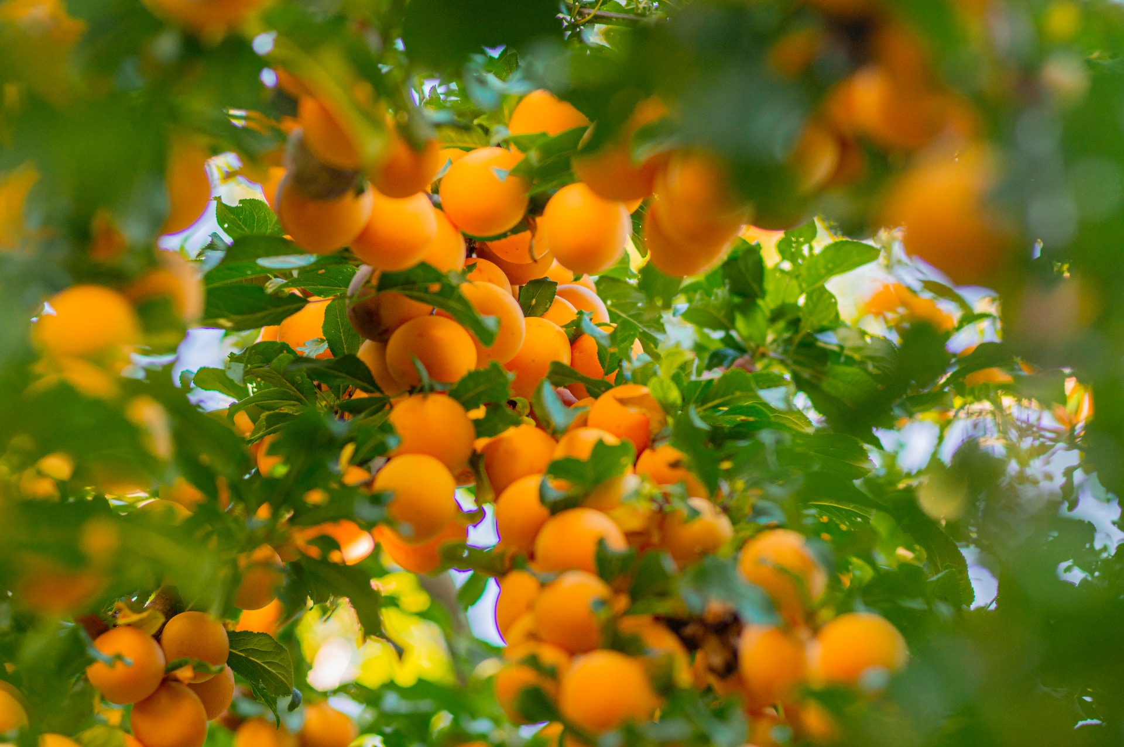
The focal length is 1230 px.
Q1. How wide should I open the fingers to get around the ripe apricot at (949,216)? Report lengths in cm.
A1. I'd say 3 centimetres.

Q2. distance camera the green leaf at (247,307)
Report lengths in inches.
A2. 19 inches, roughly.

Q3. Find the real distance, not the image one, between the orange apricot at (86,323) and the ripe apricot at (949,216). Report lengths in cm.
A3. 22 centimetres or so.

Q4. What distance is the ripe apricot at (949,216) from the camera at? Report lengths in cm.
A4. I'd say 29 centimetres.

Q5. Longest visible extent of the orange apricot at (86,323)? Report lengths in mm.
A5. Approximately 28 millimetres.

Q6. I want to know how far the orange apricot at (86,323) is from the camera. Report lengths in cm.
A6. Around 33 centimetres.

